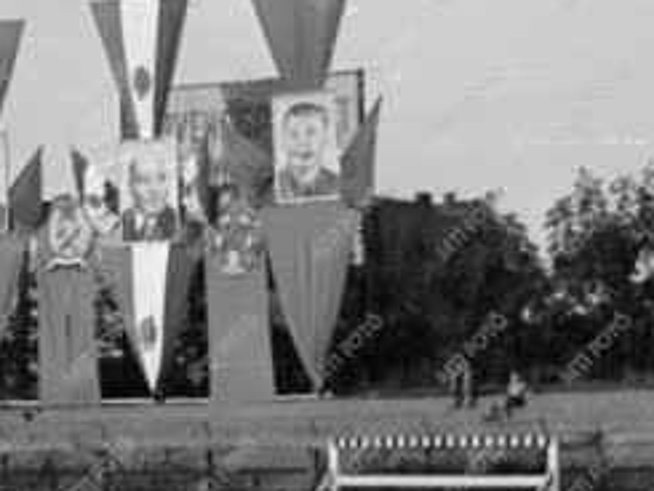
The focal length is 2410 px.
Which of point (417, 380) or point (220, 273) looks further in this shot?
point (417, 380)

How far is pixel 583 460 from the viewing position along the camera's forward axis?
125ft

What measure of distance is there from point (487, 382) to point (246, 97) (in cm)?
1006

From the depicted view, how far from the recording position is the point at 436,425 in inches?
1776

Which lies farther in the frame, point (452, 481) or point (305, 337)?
point (305, 337)

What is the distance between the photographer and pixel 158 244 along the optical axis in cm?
4870

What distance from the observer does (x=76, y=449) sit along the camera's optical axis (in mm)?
47873

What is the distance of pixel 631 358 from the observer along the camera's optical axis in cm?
6246

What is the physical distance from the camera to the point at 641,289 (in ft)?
203

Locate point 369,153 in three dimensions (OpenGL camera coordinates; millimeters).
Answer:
(840, 1818, -47805)

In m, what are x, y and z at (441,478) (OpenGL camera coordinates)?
(1.71, -3.49, -36.33)

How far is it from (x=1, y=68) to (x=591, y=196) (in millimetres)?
19513

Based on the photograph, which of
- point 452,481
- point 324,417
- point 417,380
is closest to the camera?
point 452,481

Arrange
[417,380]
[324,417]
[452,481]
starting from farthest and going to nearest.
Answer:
[417,380]
[324,417]
[452,481]

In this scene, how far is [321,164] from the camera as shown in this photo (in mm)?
47305

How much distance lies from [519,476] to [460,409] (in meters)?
9.13

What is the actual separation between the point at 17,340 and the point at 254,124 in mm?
15511

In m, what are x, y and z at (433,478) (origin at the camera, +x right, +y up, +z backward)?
(1.59, -3.49, -36.32)

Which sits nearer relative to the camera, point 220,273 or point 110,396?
point 220,273

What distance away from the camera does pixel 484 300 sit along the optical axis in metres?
67.6

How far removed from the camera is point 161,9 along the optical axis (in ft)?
159

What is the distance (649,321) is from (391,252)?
18506mm

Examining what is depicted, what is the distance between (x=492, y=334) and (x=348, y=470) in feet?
78.1
